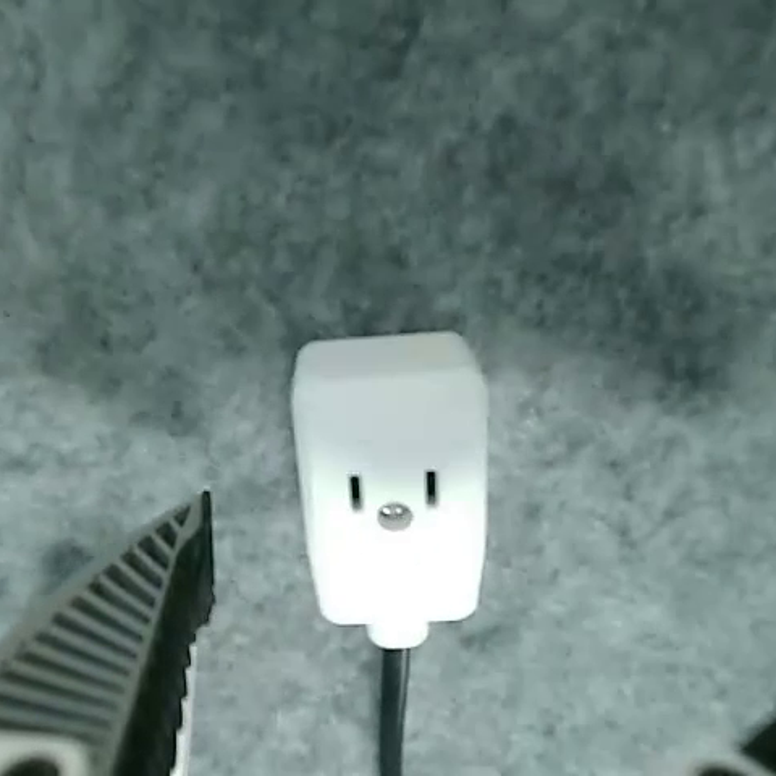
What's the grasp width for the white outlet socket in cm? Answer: 3.0
